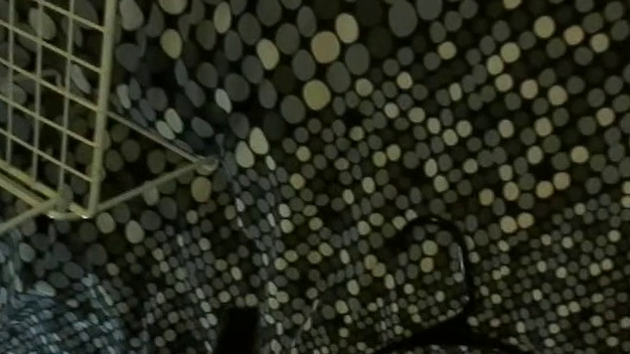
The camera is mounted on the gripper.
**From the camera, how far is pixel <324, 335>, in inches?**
Roughly 26.4 inches

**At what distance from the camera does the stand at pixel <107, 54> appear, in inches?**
Roughly 20.0 inches

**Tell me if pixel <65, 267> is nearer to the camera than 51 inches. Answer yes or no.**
Yes

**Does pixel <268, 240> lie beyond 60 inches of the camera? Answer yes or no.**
No

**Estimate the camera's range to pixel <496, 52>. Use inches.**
Roughly 20.3 inches

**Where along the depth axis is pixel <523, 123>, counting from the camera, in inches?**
Roughly 20.6 inches

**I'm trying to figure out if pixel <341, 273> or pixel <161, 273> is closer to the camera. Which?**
Pixel <341, 273>

